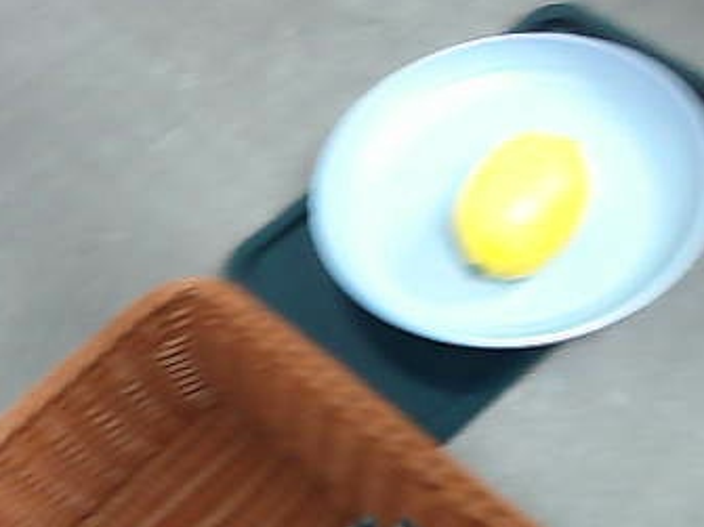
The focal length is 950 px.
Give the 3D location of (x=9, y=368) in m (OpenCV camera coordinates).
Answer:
(-0.184, 0.057, 0.519)

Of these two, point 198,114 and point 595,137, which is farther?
point 198,114

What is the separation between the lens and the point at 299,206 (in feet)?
1.776

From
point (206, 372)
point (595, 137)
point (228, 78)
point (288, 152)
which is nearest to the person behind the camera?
point (206, 372)

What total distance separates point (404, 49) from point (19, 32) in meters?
0.273

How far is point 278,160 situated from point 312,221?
54 mm

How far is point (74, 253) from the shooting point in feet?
1.830

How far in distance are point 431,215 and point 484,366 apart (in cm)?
9.8

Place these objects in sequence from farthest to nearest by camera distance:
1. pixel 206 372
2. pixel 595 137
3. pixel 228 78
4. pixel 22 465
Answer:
pixel 228 78 > pixel 595 137 > pixel 206 372 > pixel 22 465

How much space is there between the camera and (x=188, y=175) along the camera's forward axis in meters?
0.577

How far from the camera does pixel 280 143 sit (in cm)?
57.8

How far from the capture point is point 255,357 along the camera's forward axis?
0.427 metres

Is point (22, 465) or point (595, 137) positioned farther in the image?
point (595, 137)

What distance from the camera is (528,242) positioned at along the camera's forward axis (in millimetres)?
449

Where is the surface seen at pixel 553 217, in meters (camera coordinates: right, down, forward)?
(0.095, -0.022, 0.450)

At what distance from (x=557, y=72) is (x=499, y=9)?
0.277ft

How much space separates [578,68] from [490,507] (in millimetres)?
282

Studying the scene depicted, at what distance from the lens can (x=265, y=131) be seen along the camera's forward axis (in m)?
0.586

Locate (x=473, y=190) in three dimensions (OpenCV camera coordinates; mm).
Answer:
(58, -35, 461)

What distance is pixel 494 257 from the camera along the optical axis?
1.488 ft

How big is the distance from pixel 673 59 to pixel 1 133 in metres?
0.413

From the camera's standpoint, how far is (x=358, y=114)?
1.772 ft

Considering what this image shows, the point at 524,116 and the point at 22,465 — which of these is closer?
the point at 22,465
